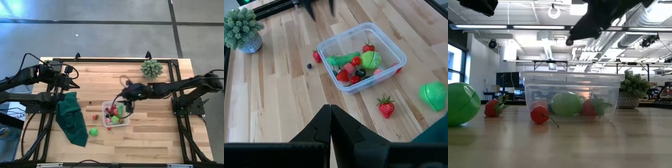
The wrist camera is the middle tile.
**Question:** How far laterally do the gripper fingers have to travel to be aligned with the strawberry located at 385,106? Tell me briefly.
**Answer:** Maybe 13.5 centimeters right.

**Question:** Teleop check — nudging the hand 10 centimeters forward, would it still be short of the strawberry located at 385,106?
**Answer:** Yes

